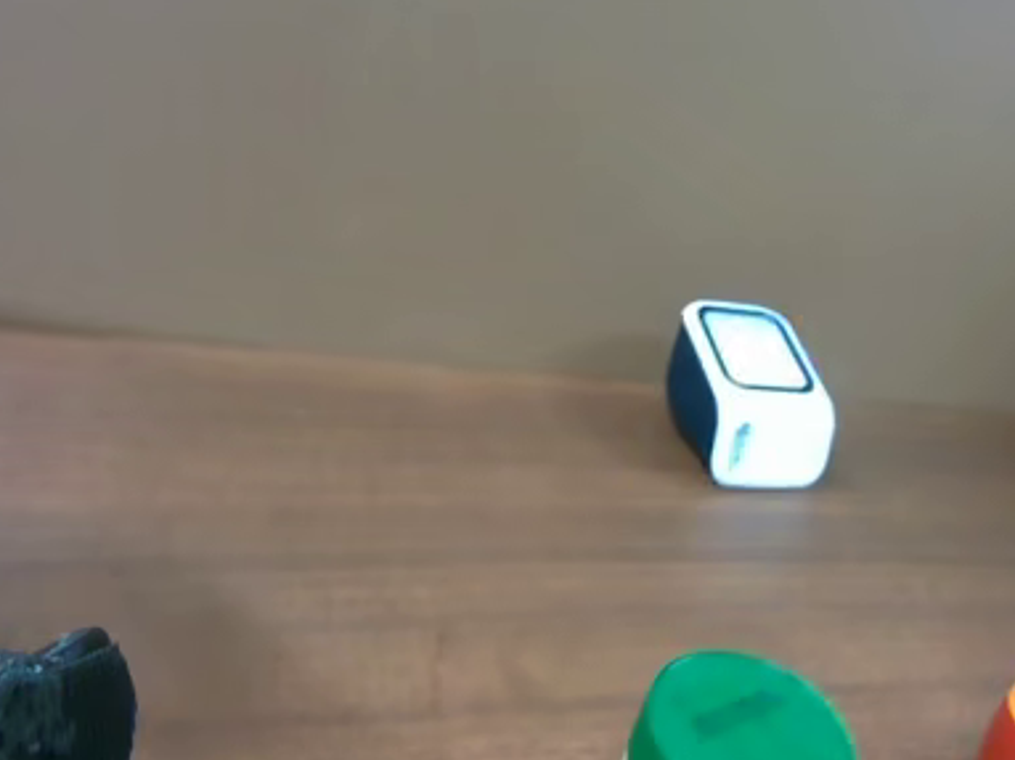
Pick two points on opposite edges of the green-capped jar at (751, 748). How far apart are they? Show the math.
True span ≈ 7.0 cm
Edge pixels: (626, 748), (854, 748)
Apparent span = 854 − 626 = 228 px
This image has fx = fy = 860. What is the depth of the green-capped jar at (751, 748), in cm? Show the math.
Depth = focal length × true span ÷ apparent span = 860 × 7.0 ÷ 228 = 26.4 cm
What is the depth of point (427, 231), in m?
0.598
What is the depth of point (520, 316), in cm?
64.4
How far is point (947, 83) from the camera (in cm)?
65.3
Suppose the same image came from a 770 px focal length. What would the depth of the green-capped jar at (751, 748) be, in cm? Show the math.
Depth = focal length × true span ÷ apparent span = 770 × 7.0 ÷ 228 = 23.6 cm
